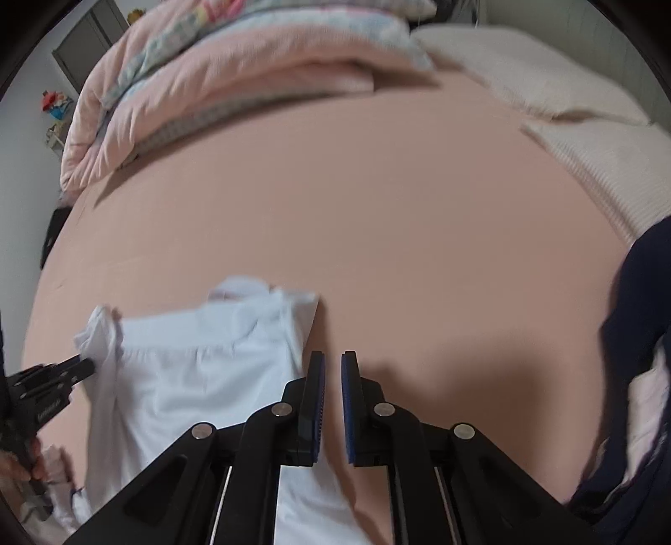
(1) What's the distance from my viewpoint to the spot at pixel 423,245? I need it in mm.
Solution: 185
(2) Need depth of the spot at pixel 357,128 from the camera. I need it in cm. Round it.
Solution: 28
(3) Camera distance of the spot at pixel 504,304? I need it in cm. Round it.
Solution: 15
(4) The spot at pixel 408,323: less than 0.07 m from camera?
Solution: Nope
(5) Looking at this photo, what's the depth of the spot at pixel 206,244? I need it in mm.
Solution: 245
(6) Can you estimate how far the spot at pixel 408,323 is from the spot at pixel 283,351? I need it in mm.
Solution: 83
